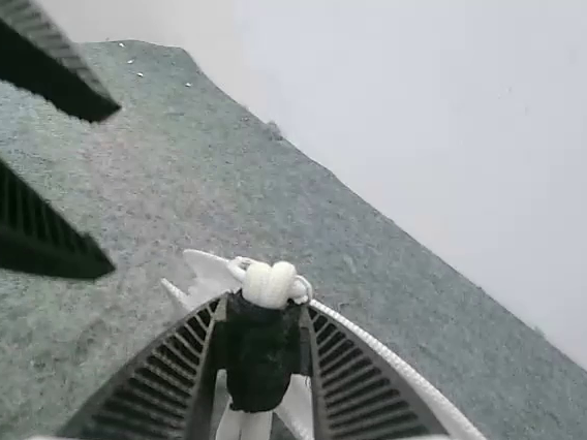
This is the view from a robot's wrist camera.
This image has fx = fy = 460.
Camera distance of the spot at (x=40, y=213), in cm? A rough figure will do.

About 14 cm

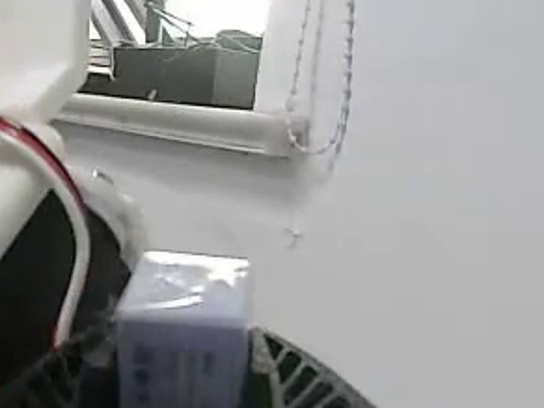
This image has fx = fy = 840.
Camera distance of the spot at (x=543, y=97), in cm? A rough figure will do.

About 52 cm

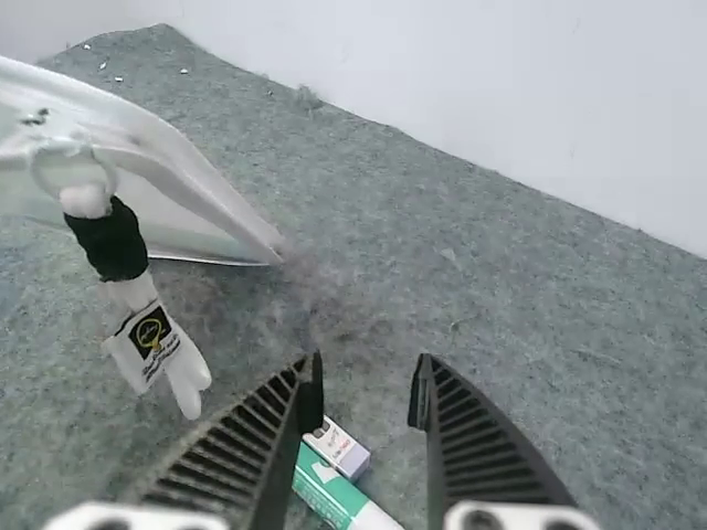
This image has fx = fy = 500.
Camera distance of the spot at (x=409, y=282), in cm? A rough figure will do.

About 40 cm

